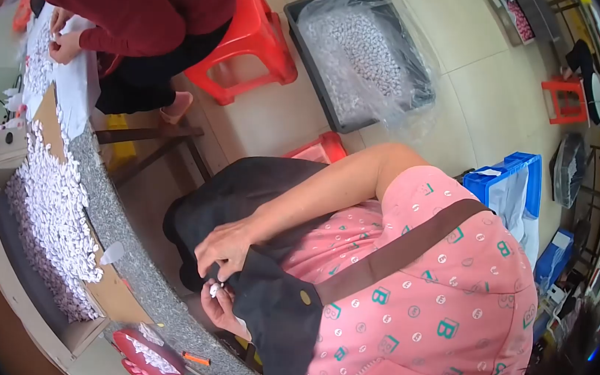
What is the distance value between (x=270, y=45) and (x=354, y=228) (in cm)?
60.8

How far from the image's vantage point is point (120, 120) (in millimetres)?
922

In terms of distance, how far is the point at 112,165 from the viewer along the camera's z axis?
915 millimetres

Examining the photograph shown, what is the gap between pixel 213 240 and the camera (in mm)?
311

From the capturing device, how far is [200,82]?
634 millimetres

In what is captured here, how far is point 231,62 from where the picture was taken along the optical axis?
0.89m

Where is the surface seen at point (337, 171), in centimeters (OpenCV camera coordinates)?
(4.9, -2.0, 29.4)

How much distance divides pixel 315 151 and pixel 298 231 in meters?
0.25

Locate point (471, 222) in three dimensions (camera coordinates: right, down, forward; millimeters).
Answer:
(140, 31, 146)

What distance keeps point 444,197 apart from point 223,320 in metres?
0.37

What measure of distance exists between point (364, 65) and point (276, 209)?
2.848 feet

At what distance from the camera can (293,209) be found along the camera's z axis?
29.9 centimetres

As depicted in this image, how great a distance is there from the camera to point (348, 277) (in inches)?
7.01

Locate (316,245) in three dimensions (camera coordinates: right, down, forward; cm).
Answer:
(2.2, 7.8, 29.7)

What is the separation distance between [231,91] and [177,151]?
0.41 metres

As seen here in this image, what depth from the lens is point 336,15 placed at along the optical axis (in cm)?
75.2

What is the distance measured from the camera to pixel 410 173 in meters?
0.22

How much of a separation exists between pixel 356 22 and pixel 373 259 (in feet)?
3.24
